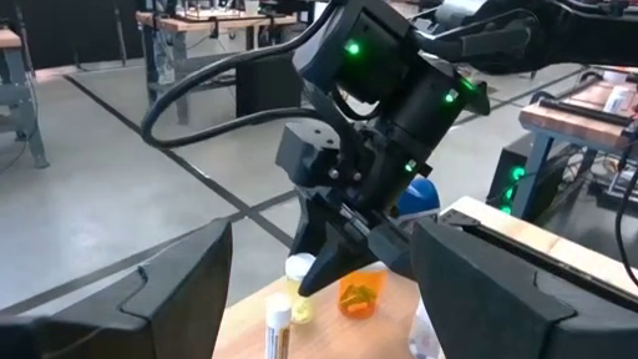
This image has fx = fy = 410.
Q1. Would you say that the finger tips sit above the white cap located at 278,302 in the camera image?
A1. yes

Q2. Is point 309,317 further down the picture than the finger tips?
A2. yes

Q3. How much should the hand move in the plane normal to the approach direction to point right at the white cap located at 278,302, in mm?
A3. 21 mm left, 136 mm down

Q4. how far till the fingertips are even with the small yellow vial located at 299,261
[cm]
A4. about 20 cm

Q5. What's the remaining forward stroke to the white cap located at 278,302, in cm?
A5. about 15 cm

